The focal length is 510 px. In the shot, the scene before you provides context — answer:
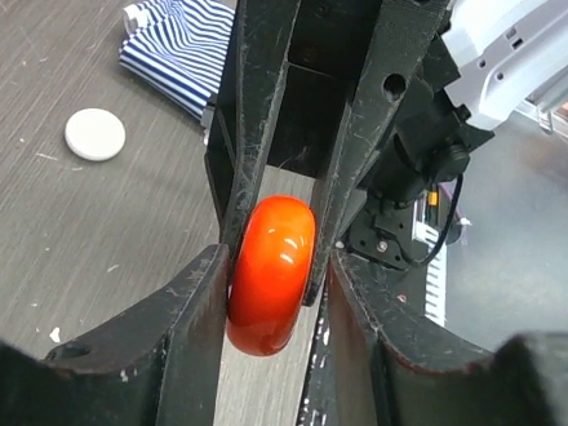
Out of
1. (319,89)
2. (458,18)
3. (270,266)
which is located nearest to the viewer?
(270,266)

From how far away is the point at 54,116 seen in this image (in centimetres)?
44.1

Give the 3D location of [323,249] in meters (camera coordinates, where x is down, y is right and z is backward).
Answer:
(0.012, 0.013, -0.166)

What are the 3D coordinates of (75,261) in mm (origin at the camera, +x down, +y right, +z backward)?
(37, -160, -388)

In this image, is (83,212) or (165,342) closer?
(165,342)

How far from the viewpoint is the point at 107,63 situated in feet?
1.621

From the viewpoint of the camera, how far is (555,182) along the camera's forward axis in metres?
0.689

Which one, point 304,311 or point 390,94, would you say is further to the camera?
point 304,311

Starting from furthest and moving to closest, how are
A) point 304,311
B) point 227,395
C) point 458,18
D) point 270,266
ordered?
1. point 304,311
2. point 227,395
3. point 458,18
4. point 270,266

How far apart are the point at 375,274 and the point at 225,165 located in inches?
12.41

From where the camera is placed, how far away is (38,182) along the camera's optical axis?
1.336 feet

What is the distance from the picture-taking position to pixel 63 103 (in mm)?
452

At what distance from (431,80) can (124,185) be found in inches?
10.48

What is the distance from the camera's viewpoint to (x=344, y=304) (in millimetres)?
108

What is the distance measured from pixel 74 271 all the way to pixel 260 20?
0.284 meters

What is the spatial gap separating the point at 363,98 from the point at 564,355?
0.147 metres

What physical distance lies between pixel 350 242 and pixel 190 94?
20.8cm

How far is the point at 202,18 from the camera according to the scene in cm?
55.1

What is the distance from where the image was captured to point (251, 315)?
0.134m

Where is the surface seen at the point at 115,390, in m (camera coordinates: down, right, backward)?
(0.017, -0.017, -0.050)

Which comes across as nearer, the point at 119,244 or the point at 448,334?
the point at 448,334

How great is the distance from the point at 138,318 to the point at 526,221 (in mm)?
622

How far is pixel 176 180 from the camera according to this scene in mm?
460
